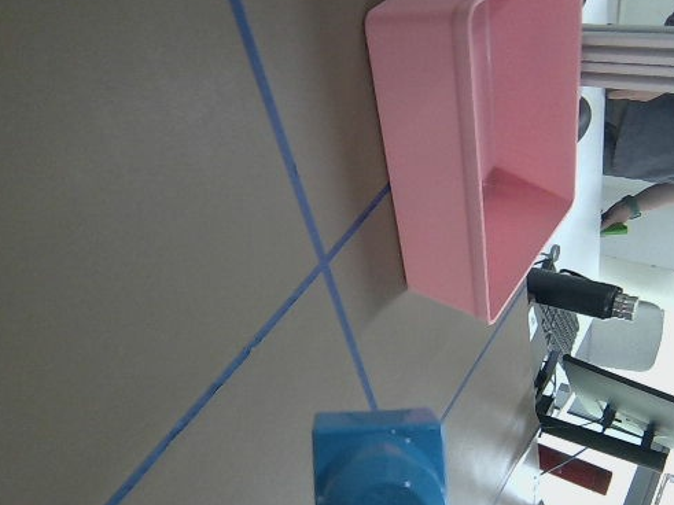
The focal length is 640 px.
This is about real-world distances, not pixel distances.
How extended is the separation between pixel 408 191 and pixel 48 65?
1.157 ft

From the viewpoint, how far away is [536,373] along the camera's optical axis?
4.230ft

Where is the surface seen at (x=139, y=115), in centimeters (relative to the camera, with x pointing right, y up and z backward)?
(-11.6, 8.0, -38.0)

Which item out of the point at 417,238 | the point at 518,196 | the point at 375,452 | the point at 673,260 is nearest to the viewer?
the point at 375,452

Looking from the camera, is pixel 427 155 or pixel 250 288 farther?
pixel 427 155

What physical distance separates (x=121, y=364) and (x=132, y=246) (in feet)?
0.252

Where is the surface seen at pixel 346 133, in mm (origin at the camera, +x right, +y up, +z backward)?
(8, 101, -549)

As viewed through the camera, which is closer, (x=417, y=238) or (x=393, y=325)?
(x=417, y=238)

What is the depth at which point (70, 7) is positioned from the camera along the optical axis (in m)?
0.334

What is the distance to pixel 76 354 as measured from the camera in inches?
14.84

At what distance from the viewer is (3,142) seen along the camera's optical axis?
1.048ft

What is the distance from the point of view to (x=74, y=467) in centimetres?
39.2

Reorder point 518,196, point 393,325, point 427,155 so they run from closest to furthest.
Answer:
1. point 427,155
2. point 393,325
3. point 518,196

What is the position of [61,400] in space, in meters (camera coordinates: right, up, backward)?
(-0.163, -0.087, -0.375)

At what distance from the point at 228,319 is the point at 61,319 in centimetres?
13.7

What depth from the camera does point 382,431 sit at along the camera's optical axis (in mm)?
147

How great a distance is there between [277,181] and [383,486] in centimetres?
37.8

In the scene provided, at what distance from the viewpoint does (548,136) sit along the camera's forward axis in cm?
75.1

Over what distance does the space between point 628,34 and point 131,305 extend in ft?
1.868

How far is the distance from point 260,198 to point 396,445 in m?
0.354

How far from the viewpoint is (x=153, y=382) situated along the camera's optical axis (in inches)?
16.93

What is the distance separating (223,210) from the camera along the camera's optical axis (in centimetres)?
45.1

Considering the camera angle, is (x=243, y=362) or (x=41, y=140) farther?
(x=243, y=362)
